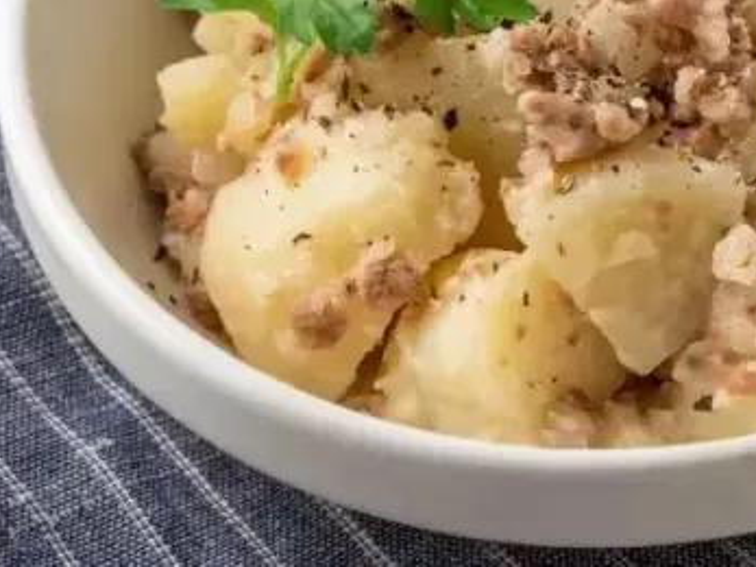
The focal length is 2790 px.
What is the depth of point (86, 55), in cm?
41.6
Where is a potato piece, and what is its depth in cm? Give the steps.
Position in the image: (332, 240)
Endpoints: (236, 347), (436, 123)
Apparent size = sqrt((436 - 236)**2 + (347 - 123)**2) = 300 px
Actual size ~ 4.1 cm
Distance = focal length * actual size / apparent size = 2790 * 4.1 / 300 = 38.1 cm
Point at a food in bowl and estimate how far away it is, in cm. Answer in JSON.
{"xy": [591, 110], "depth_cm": 36.8}
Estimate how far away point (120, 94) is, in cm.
42.3
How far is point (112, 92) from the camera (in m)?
0.421
